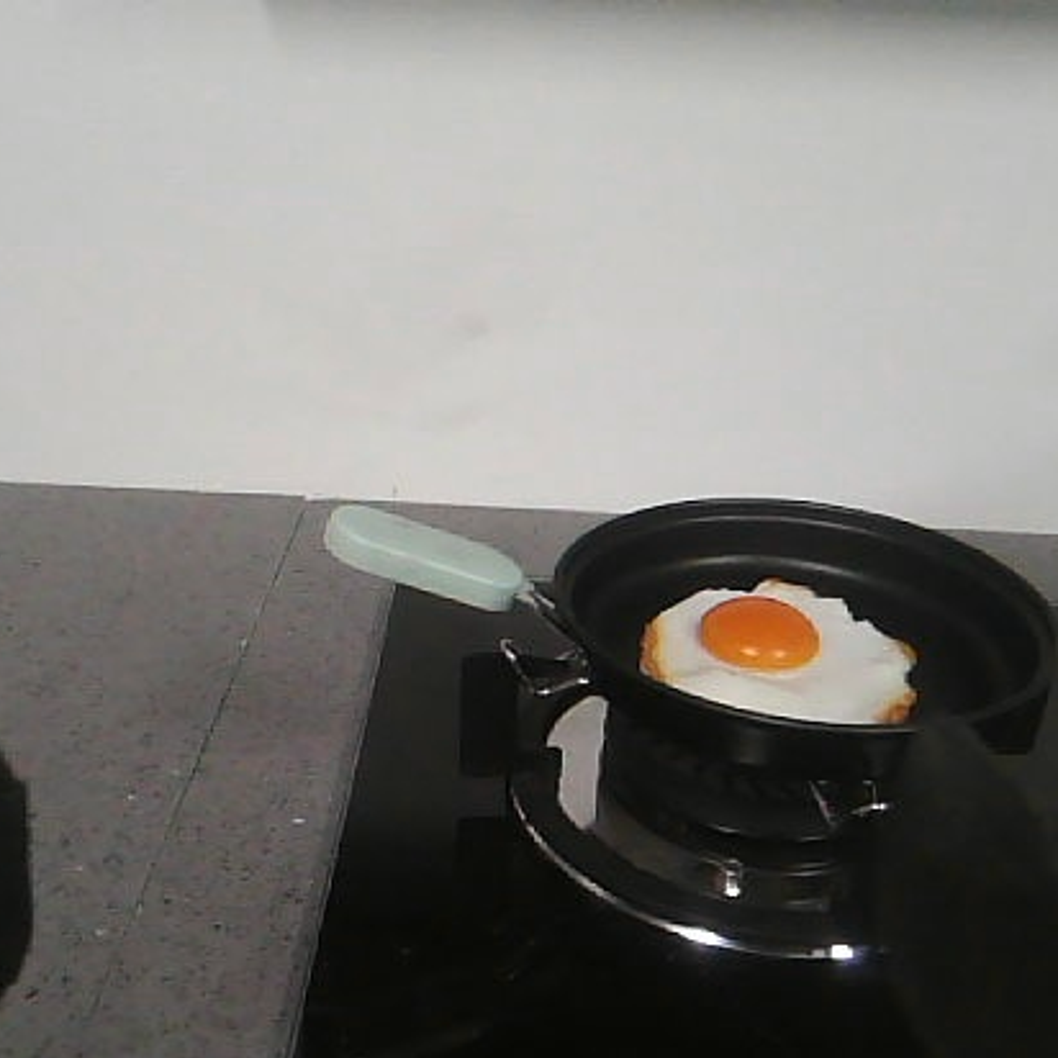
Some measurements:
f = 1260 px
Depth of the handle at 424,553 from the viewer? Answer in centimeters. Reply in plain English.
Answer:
In this image, the depth of the handle at 424,553 is roughly 39.1 cm.
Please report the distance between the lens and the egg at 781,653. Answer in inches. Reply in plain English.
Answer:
The z-distance from the camera to the egg at 781,653 is 16.3 in.
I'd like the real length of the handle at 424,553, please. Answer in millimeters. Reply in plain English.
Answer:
The overall length of the handle at 424,553 works out to 67 mm.
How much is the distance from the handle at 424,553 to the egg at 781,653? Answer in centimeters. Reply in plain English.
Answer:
The Euclidean distance from the handle at 424,553 to the egg at 781,653 measures 12.3 cm.
